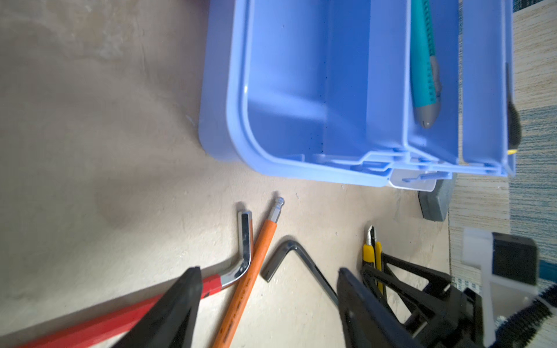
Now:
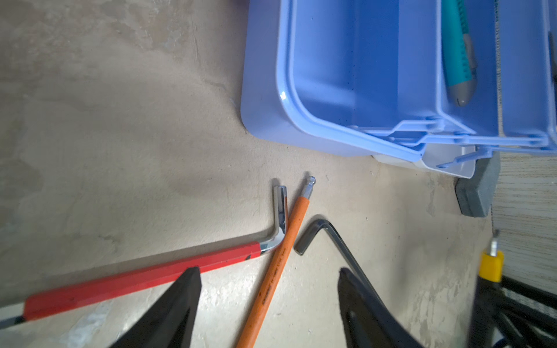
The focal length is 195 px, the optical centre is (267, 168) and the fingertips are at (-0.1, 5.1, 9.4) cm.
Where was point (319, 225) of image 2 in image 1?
[288, 247]
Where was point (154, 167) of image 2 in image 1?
[86, 203]
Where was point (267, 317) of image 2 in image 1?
out of view
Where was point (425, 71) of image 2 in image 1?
[393, 101]
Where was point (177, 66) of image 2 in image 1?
[118, 79]
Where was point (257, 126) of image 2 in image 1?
[217, 151]
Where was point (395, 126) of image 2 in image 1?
[363, 157]
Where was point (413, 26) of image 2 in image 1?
[382, 50]
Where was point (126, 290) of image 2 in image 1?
out of view
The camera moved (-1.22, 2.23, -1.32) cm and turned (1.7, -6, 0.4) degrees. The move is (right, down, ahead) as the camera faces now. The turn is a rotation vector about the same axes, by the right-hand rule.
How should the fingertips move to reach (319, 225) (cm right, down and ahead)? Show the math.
Match in image 1: (288, 247)
Lens distortion: small
With the camera's turn undone = (288, 247) rotated by (-1.7, 6, -0.4) degrees = (310, 255)
Shift in y = 255 - 225 = 30 px
Pixels from centre = 255 - 168 = 87 px
Depth = (focal length * move down - pixels from centre * move ahead) / shift = (195 * 2.23 - 87 * (-1.32)) / 30 = (434.85 - (-114.84)) / 30 = 549.69 / 30 = 18.3 cm
Right of the camera ≈ 4.9 cm
Down from the camera ≈ 5.0 cm
Offset = (right, down, depth) - fingertips = (4.9, 5.0, 18.3) - (-0.1, 5.1, 9.4) = (5.0, -0.1, 8.9) cm
Between the fingers? no
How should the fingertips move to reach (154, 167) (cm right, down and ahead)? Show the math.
Match in image 1: (86, 203)
Lens distortion: small
With the camera's turn undone = (86, 203) rotated by (-1.7, 6, -0.4) degrees = (120, 207)
Shift in y = 207 - 167 = 40 px
Pixels from centre = 207 - 168 = 39 px
Depth = (focal length * move down - pixels from centre * move ahead) / shift = (195 * 2.23 - 39 * (-1.32)) / 40 = (434.85 - (-51.48)) / 40 = 486.33 / 40 = 12.2 cm
Right of the camera = (x - centre x) * depth / focal length = (154 - 267) * 12.2 / 195 = -7.1 cm
Down from the camera = (y - centre y) * depth / focal length = (167 - 168) * 12.2 / 195 = -0.1 cm
Offset = (right, down, depth) - fingertips = (-7.1, -0.1, 12.2) - (-0.1, 5.1, 9.4) = (-7.0, -5.2, 2.8) cm
Between the fingers? no
